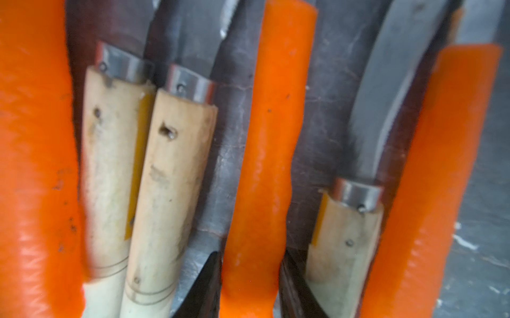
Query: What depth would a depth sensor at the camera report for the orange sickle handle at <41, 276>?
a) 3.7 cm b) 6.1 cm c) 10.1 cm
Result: b)
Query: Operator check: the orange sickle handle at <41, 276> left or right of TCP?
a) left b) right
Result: a)
